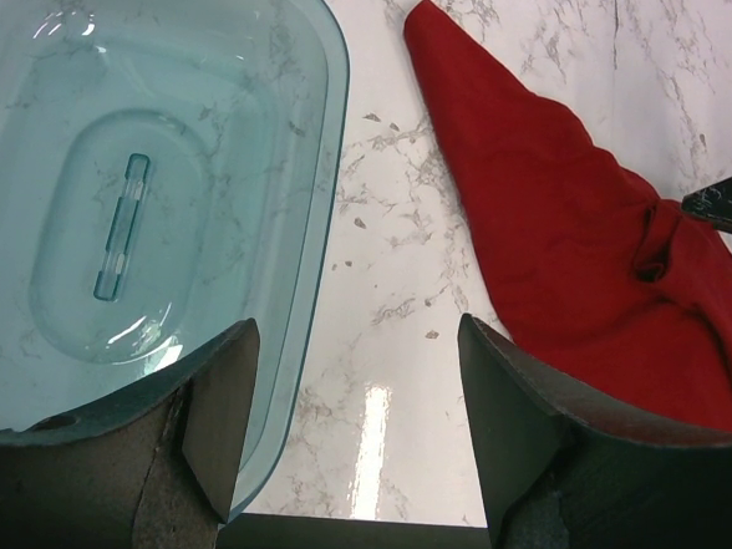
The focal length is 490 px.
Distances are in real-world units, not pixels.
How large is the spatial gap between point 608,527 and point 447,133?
38.2 centimetres

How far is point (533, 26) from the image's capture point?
1.523ft

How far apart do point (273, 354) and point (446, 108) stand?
0.25 metres

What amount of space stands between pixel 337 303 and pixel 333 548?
0.17 meters

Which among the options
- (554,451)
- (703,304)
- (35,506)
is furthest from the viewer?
(703,304)

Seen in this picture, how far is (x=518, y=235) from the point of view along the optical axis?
1.339 ft

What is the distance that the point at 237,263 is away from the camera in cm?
35.2

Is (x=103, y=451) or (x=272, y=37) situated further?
(x=272, y=37)

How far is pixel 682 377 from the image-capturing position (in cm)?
39.1

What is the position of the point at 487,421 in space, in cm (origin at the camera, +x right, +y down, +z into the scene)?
(2.9, 3.5, 11.5)

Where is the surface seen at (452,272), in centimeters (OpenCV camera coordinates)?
(7.0, -0.2, 39.8)

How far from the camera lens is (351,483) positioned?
35.0 cm

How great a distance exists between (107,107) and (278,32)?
144mm

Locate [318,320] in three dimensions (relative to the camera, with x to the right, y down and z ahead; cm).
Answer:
(-3.6, 3.4, 36.2)

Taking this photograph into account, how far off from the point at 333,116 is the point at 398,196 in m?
0.08

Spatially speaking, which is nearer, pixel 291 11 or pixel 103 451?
pixel 103 451

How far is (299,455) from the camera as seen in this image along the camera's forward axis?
1.127 feet

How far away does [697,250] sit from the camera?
1.315ft

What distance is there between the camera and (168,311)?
0.33m

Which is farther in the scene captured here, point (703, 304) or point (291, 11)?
point (703, 304)

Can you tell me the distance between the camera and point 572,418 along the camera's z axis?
0.07 m

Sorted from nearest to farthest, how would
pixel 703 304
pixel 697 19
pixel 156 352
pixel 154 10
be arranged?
pixel 156 352 → pixel 154 10 → pixel 703 304 → pixel 697 19

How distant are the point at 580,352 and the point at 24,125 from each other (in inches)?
17.27
